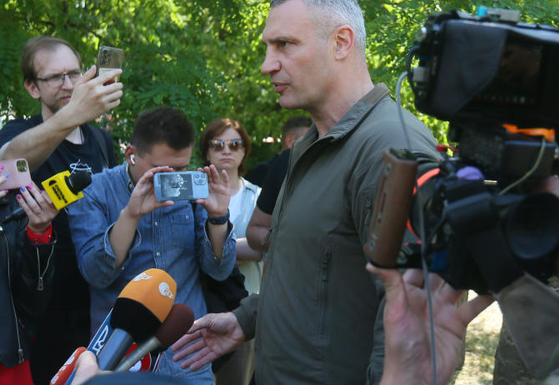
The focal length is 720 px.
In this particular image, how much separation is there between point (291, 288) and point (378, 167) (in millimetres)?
536

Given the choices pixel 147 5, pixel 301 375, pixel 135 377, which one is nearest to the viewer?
pixel 135 377

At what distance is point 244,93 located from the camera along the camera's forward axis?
758 centimetres

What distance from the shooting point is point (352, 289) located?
234 cm

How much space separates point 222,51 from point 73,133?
9.24 ft

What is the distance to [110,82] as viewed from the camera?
3.74 meters

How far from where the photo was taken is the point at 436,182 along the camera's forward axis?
148 cm

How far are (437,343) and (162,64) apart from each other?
3.78 m

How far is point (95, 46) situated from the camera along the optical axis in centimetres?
596

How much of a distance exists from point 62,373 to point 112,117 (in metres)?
3.12

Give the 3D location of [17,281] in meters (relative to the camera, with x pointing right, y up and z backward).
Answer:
(-1.18, -0.40, -3.23)

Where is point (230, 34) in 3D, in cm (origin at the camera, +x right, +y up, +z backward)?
(-44, 142, -645)

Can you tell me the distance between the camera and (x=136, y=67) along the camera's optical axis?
507cm

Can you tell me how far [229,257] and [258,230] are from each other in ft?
1.47

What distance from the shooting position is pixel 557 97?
1637 mm

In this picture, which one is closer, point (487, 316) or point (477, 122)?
point (477, 122)

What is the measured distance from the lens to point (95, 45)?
19.6 ft

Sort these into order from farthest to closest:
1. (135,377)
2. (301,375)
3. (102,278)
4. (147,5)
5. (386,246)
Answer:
(147,5) > (102,278) > (301,375) > (386,246) > (135,377)

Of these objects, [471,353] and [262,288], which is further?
[471,353]

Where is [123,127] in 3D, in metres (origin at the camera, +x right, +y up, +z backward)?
(-1.07, 0.44, -4.91)

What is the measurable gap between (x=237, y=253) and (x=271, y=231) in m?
1.75

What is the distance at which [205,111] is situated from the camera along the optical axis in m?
5.13

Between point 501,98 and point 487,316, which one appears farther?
point 487,316
